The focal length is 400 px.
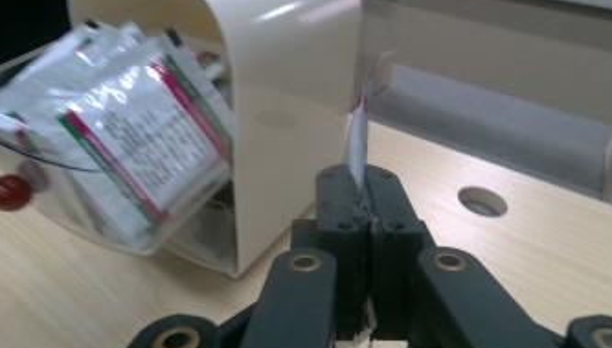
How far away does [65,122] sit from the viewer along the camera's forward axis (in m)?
0.163

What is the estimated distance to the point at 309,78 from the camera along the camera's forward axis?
0.866ft

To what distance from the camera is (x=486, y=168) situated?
17.78 inches

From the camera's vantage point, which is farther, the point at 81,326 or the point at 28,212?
the point at 28,212

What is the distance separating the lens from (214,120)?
21.2cm

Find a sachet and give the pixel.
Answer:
(359, 133)

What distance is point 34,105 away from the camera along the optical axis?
160mm

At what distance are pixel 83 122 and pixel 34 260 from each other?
199mm

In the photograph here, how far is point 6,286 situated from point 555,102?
1532 mm

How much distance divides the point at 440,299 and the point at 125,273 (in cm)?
29.1

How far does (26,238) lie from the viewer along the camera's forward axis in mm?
323

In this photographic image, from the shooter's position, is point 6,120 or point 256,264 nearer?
point 6,120

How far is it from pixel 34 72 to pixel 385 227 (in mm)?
221

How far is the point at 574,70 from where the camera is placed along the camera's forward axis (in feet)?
4.149

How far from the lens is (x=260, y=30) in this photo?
20.7cm

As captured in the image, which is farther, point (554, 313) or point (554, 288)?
point (554, 288)

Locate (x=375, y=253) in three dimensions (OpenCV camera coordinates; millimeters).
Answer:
(14, 16, 79)

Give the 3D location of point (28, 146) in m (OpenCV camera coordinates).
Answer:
(-0.110, -0.011, 0.161)
